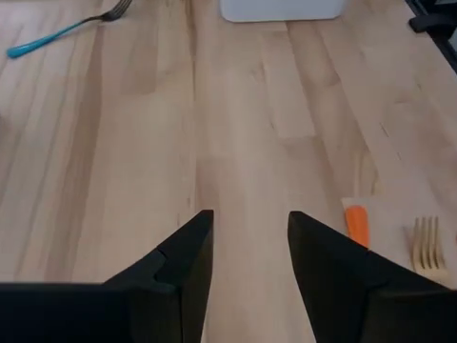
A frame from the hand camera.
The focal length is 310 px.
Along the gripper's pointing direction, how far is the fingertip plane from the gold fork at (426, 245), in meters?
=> 0.142m
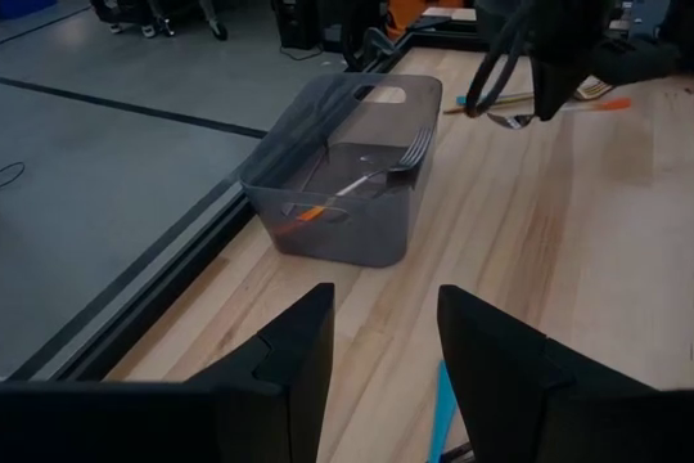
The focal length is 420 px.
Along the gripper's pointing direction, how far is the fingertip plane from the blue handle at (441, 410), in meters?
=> 0.111m
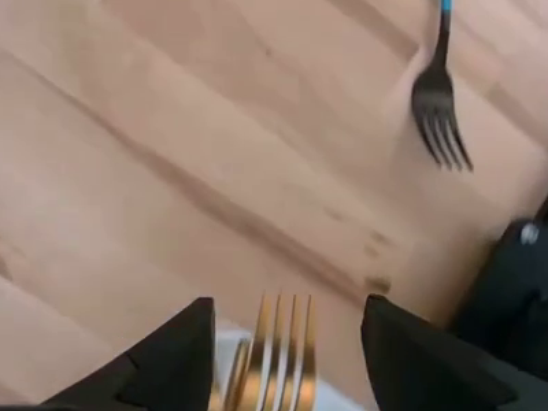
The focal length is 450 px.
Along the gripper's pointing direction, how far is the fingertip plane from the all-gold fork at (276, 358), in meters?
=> 0.037m
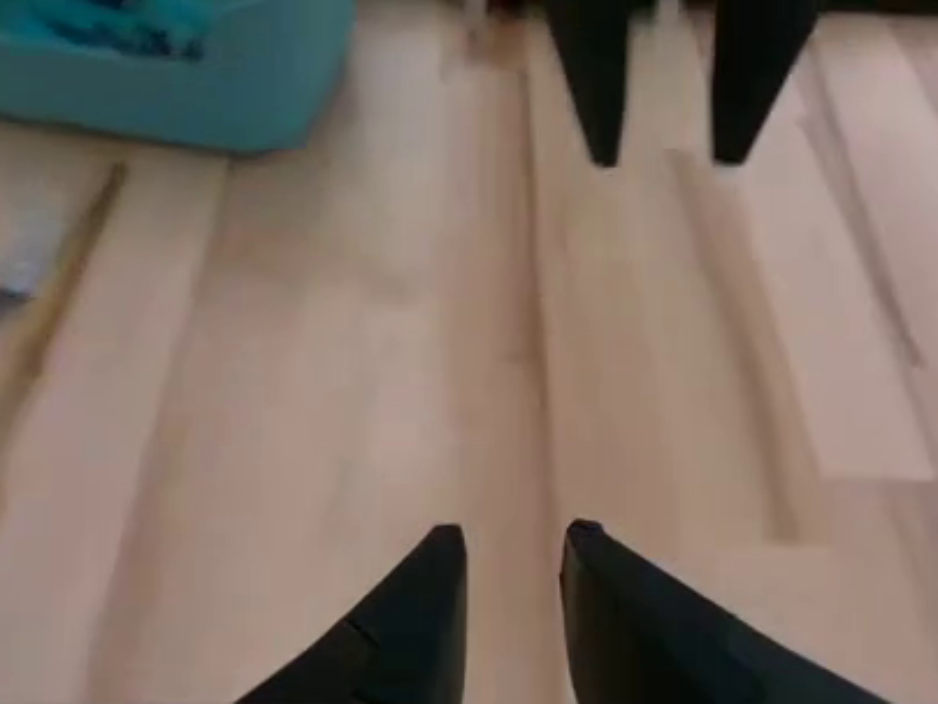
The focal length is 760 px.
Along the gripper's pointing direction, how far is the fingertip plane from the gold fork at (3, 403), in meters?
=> 0.154m
